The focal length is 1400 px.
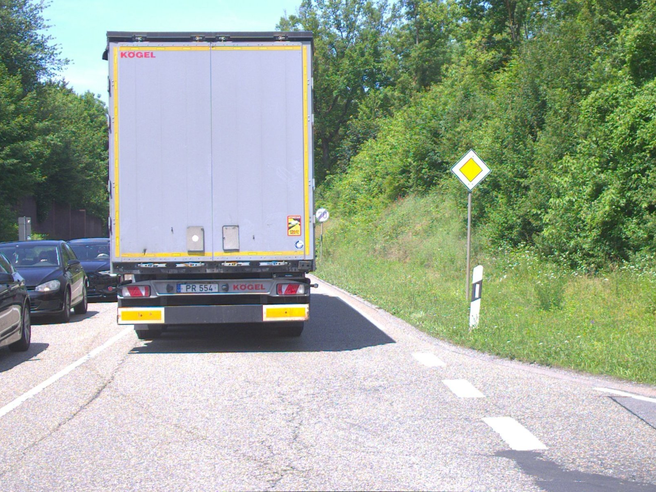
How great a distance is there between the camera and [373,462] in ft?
31.8

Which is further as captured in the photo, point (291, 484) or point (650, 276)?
point (650, 276)

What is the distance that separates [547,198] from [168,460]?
84.0 ft

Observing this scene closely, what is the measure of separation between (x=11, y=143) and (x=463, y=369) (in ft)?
205

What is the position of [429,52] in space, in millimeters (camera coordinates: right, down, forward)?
(5466, -10387, 75788)

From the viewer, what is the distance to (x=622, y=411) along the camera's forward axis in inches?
489

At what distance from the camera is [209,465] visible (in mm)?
9479

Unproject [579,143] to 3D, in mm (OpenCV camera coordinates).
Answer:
(5906, -2392, 32996)

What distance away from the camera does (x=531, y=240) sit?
3631 cm

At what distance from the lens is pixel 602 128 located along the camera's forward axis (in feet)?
95.2

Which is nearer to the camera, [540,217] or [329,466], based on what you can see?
[329,466]

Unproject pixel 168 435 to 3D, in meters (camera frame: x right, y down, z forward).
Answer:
(-1.24, 1.46, 10.91)

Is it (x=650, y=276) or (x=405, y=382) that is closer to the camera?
(x=405, y=382)

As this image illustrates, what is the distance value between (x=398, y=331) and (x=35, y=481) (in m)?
13.3

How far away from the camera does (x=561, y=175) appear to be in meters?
32.6

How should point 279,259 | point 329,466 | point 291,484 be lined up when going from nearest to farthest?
1. point 291,484
2. point 329,466
3. point 279,259

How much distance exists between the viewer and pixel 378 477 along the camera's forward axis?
29.6 feet

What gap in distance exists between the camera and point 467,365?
1651cm

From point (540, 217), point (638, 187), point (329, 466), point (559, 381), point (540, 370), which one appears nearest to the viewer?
point (329, 466)

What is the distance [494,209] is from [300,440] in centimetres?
3056

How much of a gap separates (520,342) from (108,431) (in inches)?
313

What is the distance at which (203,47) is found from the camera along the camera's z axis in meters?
17.0

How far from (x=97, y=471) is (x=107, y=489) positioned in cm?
83
